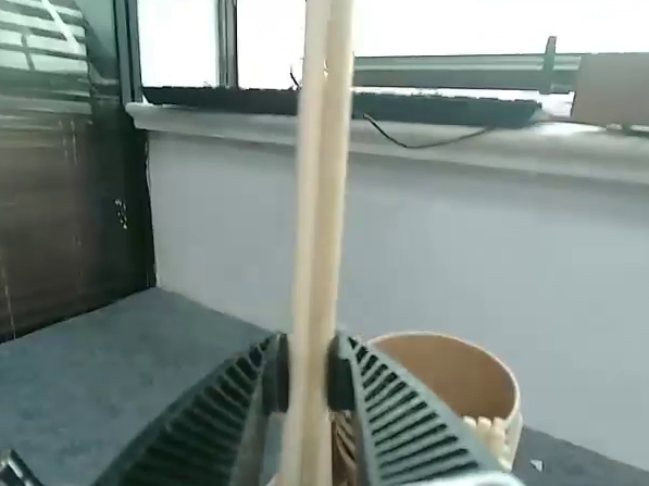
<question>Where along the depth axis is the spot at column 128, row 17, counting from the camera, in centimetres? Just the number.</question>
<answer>65.3</answer>
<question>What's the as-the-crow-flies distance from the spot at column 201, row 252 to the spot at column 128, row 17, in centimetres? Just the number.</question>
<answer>32.1</answer>
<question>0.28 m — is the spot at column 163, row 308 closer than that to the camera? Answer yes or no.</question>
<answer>No.</answer>
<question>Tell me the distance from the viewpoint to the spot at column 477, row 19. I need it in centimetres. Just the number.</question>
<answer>61.4</answer>
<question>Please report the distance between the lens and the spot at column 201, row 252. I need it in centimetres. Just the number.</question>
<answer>69.5</answer>
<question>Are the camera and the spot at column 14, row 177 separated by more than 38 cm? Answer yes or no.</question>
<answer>Yes.</answer>
